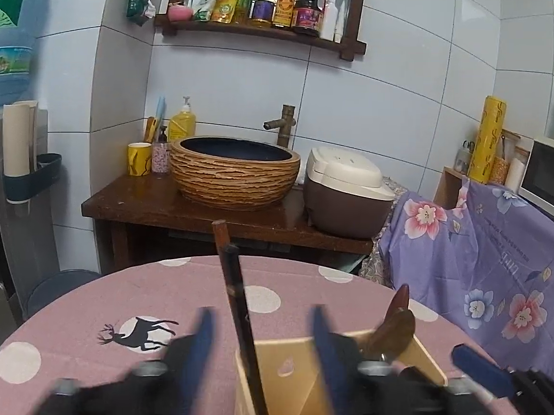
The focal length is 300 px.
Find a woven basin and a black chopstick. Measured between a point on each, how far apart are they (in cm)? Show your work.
Woven basin: at (223, 172), depth ≈ 69.5 cm
Black chopstick: at (228, 256), depth ≈ 15.5 cm
Offset across the image ≈ 18.5 cm
Depth offset = 69.5 − 15.5 = 54.0 cm
Distance = √(offset across the image² + depth offset²) = √(18.5² + 54.0²) = 57.1 cm
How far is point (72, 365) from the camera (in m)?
0.28
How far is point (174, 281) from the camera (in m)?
0.47
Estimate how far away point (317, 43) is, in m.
0.87
